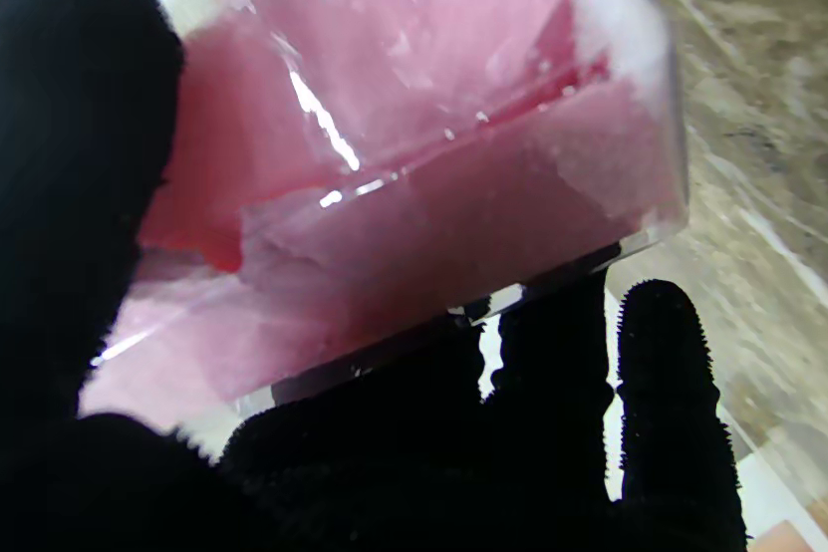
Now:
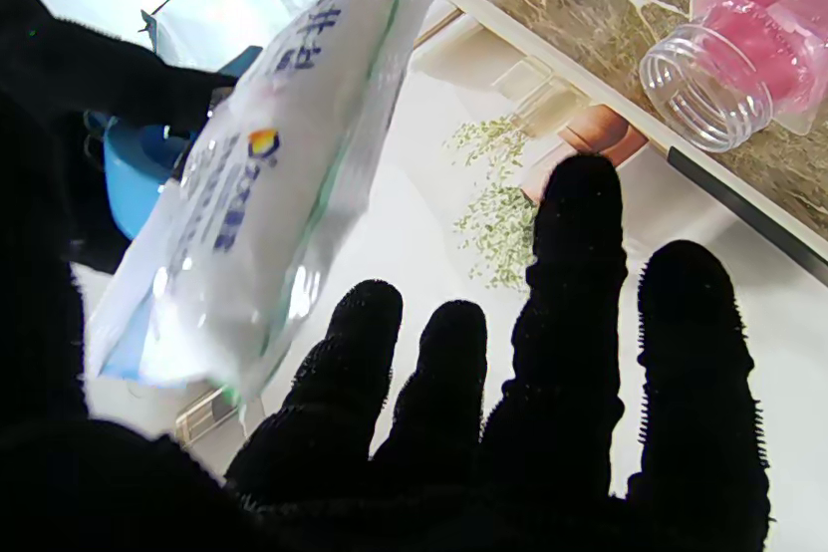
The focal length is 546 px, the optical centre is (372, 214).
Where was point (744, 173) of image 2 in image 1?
hidden
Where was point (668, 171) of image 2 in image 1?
hidden
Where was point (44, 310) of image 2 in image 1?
on the gripper
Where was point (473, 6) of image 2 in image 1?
out of view
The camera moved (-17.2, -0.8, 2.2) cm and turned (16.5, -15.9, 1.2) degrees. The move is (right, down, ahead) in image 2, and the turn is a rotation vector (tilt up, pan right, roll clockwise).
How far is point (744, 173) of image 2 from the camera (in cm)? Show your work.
Same point in image 1: hidden, so can't triangulate
Estimated depth ≈ 48.8 cm
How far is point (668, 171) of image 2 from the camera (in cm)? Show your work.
Same point in image 1: hidden, so can't triangulate
Estimated depth ≈ 64.0 cm
